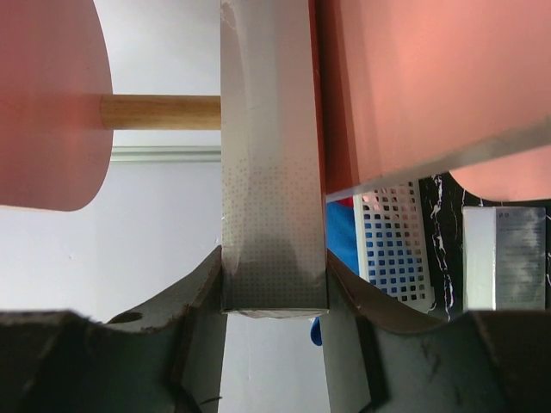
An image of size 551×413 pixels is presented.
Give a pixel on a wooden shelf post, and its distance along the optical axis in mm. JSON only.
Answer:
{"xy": [160, 112], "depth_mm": 278}

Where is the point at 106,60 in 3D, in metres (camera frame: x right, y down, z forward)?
(-0.145, -0.126, 0.280)

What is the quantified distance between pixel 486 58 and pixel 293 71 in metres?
0.081

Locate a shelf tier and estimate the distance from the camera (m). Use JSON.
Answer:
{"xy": [430, 77], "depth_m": 0.077}

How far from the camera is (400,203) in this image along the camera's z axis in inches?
15.84

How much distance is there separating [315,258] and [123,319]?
0.066 meters

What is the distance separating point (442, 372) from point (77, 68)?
27.2 centimetres

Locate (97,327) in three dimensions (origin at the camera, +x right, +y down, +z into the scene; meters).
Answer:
(-0.022, 0.014, 0.040)

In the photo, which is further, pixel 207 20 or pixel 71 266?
pixel 71 266

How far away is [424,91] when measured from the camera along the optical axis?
0.261 ft

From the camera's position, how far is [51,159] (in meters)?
0.194

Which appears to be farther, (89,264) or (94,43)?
(89,264)

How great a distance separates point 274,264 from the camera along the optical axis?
0.118 m

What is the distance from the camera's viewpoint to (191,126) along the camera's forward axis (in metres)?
0.288

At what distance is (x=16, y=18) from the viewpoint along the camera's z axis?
0.542ft

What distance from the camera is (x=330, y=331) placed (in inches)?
4.02

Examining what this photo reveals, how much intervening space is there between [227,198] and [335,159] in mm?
47

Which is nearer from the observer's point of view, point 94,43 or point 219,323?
point 219,323

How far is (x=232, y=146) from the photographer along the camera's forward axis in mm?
127
